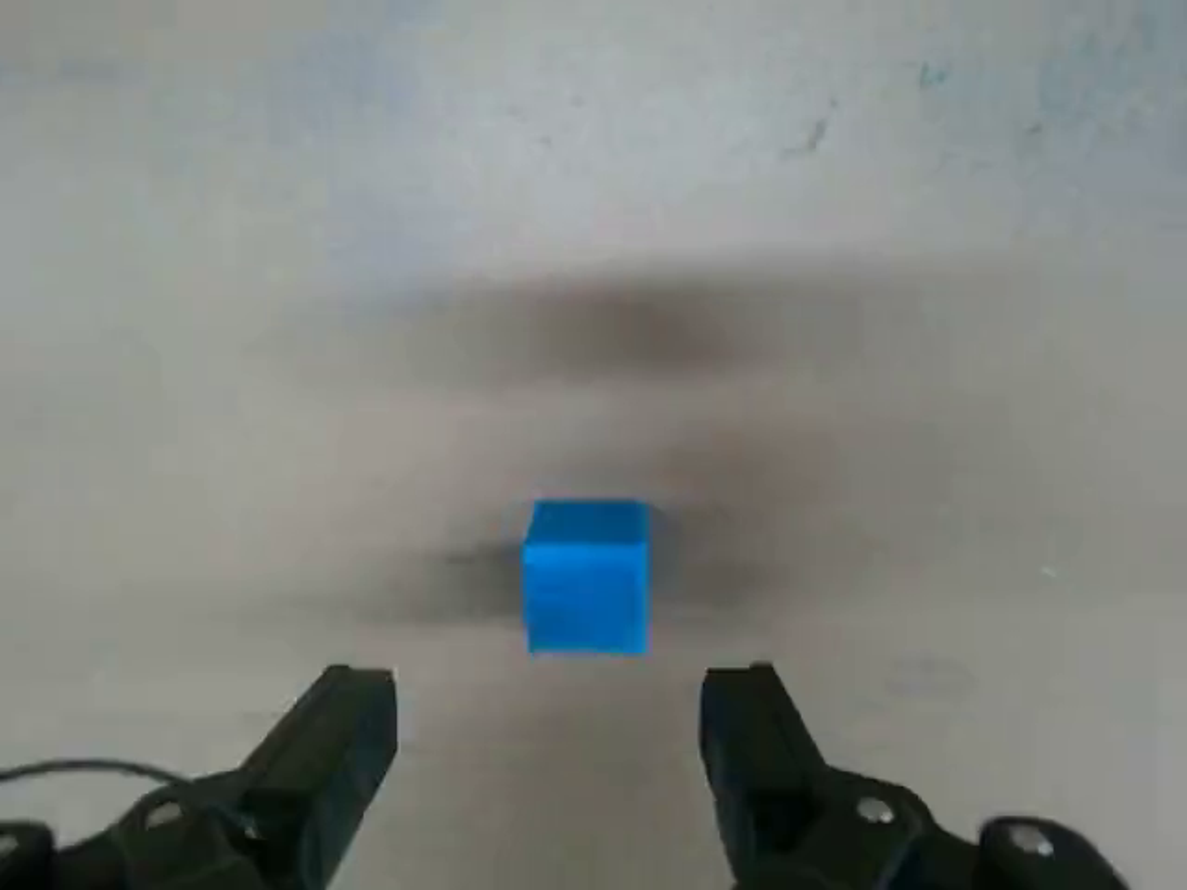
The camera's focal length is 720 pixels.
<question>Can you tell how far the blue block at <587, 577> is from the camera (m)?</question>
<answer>0.201 m, roughly.</answer>
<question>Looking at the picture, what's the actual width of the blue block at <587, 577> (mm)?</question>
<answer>The blue block at <587, 577>: about 36 mm.</answer>
